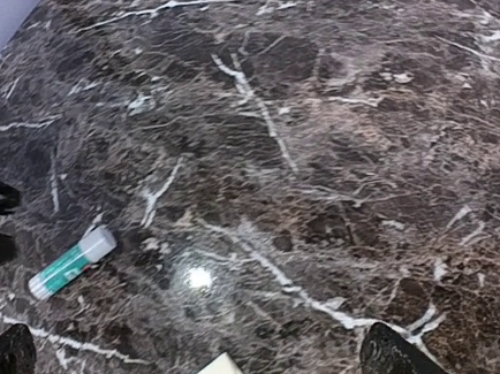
So is the small white cap at (98,242) left of the fingers, or right of them? -> left
What's the forward offset of the small white cap at (98,242) from the fingertips along the tool axis? -> ~7.7 inches
